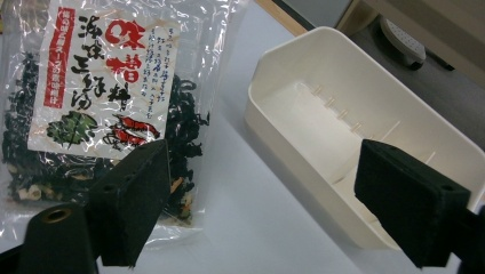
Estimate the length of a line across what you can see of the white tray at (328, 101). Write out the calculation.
Real size ≈ 16.0 cm
Edges: (314, 195), (405, 87)
Apparent size = √((405 − 314)² + (195 − 87)²) = 141 px
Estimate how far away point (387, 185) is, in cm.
8.0
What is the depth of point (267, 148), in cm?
30.2
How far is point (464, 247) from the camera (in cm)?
6.2
